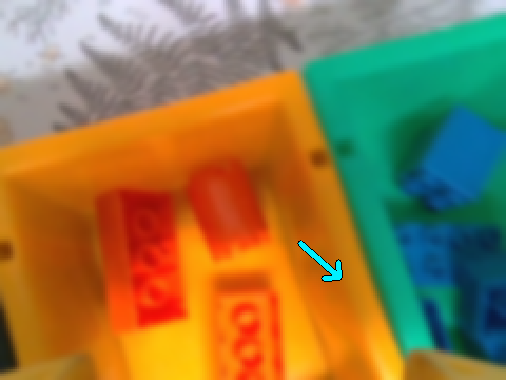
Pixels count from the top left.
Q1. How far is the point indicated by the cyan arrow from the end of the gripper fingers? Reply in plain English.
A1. That's about 0.056 m.

